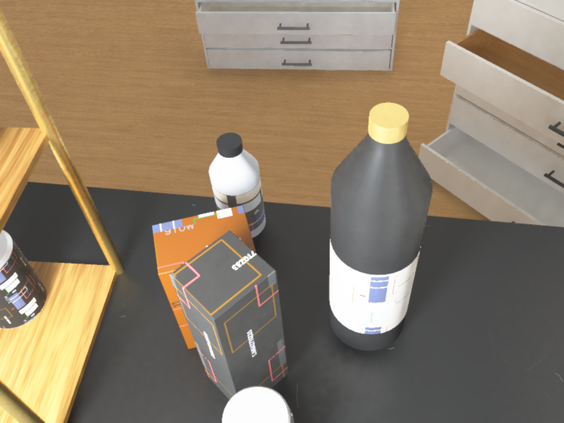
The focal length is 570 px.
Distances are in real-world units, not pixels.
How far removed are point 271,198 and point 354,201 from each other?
1501mm

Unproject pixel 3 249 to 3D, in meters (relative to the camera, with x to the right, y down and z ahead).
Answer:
(-0.304, 0.042, 0.622)

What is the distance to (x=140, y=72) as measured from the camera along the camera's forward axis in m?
2.484

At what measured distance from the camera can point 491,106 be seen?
5.810ft

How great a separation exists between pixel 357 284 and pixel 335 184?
0.114 meters

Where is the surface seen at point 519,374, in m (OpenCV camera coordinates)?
(0.259, 0.177, 0.621)

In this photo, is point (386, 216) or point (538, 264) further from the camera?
point (538, 264)

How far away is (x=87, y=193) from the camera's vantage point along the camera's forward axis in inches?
24.62

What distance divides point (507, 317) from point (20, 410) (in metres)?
0.524

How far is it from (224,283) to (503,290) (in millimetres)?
383

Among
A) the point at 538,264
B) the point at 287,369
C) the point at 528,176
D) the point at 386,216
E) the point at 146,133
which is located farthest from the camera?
the point at 146,133

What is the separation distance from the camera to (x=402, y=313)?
0.613 meters

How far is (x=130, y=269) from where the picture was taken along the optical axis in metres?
0.740

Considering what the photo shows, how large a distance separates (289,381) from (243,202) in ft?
0.721

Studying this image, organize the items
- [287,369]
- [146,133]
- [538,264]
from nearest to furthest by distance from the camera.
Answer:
1. [287,369]
2. [538,264]
3. [146,133]

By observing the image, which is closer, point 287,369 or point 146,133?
point 287,369

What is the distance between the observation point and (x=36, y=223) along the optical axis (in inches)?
31.53

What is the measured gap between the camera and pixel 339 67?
2386mm

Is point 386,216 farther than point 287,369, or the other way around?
point 287,369

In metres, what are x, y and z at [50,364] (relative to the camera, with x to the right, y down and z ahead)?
(-0.265, 0.175, 0.652)

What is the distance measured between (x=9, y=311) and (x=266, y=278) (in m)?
0.357

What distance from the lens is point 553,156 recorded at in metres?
1.686

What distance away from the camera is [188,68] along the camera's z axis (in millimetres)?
2483
